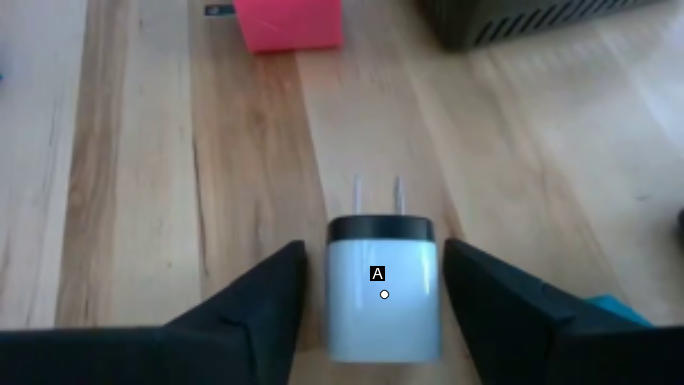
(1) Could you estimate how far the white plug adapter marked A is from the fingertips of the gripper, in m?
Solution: around 0.030 m
